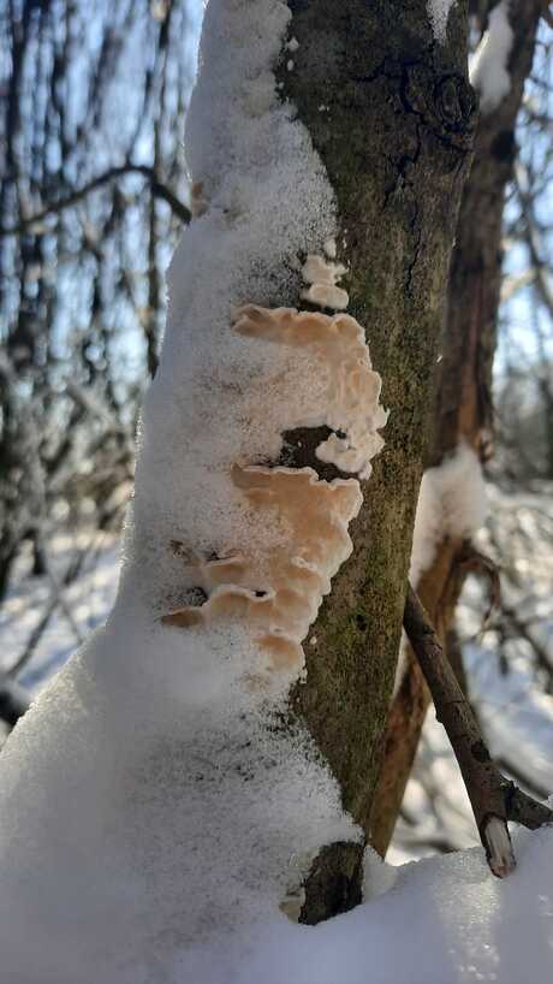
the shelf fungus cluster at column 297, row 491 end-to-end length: 150 millimeters.
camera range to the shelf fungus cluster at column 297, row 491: 366 millimeters.
